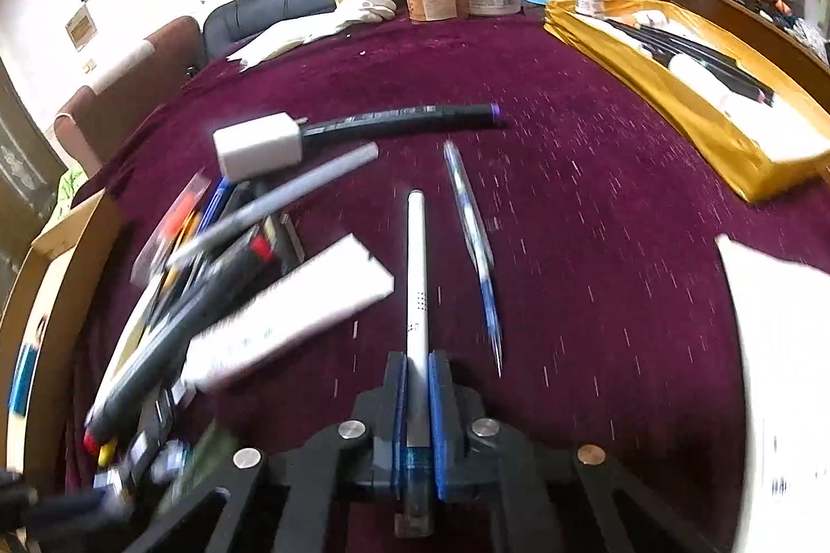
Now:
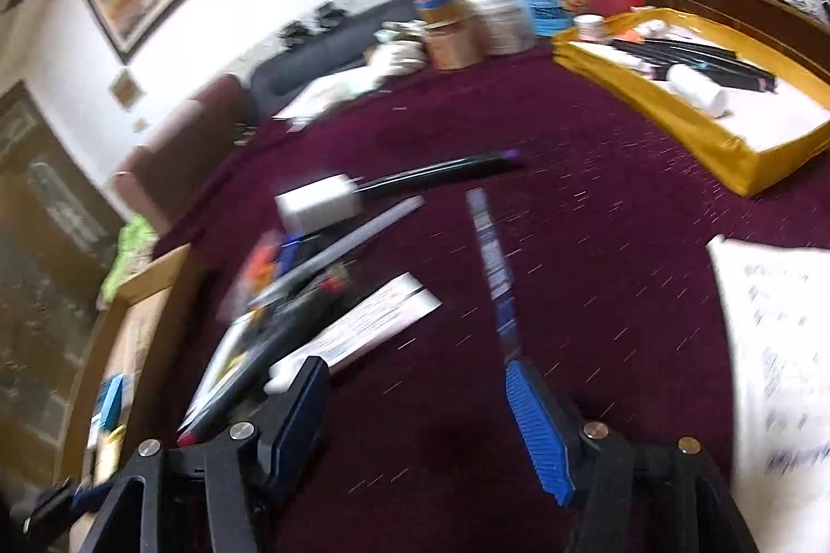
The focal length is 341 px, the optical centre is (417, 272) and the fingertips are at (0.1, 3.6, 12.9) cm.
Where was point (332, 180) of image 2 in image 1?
[271, 119]
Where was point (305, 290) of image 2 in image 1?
[228, 251]
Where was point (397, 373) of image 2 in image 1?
[342, 366]
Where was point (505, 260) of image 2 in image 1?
[480, 230]
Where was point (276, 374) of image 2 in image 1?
[190, 356]
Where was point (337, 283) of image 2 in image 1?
[268, 244]
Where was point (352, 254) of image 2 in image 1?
[289, 209]
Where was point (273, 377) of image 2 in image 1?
[188, 359]
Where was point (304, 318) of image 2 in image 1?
[224, 286]
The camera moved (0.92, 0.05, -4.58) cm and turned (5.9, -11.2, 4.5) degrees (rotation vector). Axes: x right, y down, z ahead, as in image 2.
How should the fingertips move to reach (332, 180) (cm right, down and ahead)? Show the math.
In image 1: (271, 119)
Lens distortion: too large to triangulate
Estimated depth ≈ 29.2 cm
Right of the camera ≈ -7.6 cm
Down from the camera ≈ -8.3 cm
From the fingertips = (right, down, depth) - fingertips = (-7.6, -8.3, 29.2) - (0.1, 3.6, 12.9) = (-7.7, -11.9, 16.3) cm
If I closed now, would that point be between the fingertips? no
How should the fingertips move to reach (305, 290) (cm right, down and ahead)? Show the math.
In image 1: (228, 251)
Lens distortion: too large to triangulate
Estimated depth ≈ 21.9 cm
Right of the camera ≈ -7.5 cm
Down from the camera ≈ 1.2 cm
From the fingertips = (right, down, depth) - fingertips = (-7.5, 1.2, 21.9) - (0.1, 3.6, 12.9) = (-7.6, -2.4, 9.0) cm
If I closed now, would that point be between the fingertips? no
